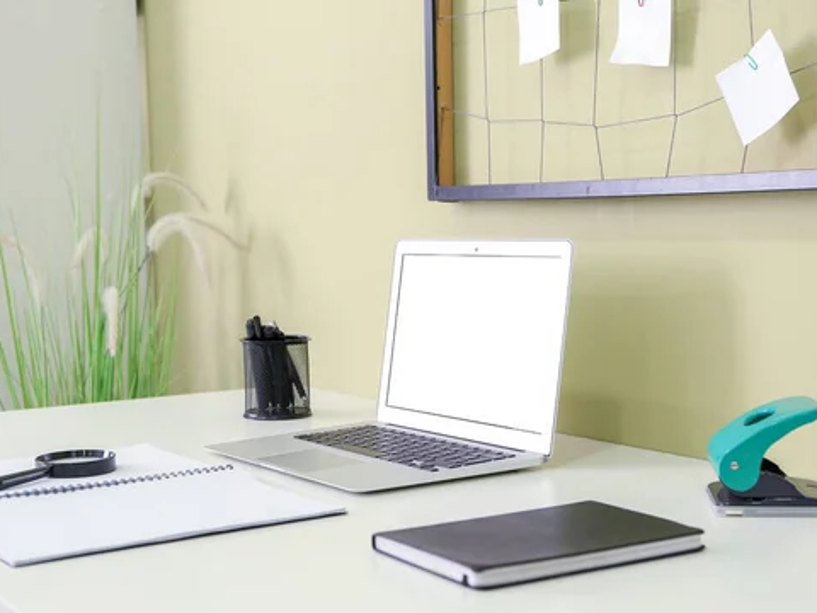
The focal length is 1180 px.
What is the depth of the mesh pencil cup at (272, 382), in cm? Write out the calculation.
Endpoints: (286, 335), (286, 419)
Actual size ≈ 10.8 cm
Apparent size = 419 - 335 = 84 px
Depth = focal length × actual size / apparent size = 1180 × 10.8 / 84 = 151.7 cm
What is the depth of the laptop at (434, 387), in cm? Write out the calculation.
Endpoints: (211, 446), (552, 446)
Actual size ≈ 37.0 cm
Apparent size = 552 - 211 = 341 px
Depth = focal length × actual size / apparent size = 1180 × 37.0 / 341 = 128.0 cm
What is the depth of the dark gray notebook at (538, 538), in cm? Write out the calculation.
Endpoints: (373, 547), (703, 532)
Actual size ≈ 23.8 cm
Apparent size = √((703 - 373)² + (547 - 532)²) = 330 px
Depth = focal length × actual size / apparent size = 1180 × 23.8 / 330 = 85.1 cm
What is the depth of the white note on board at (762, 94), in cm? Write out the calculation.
Endpoints: (770, 30), (743, 145)
Actual size ≈ 11.5 cm
Apparent size = √((770 - 743)² + (145 - 30)²) = 118 px
Depth = focal length × actual size / apparent size = 1180 × 11.5 / 118 = 115.0 cm
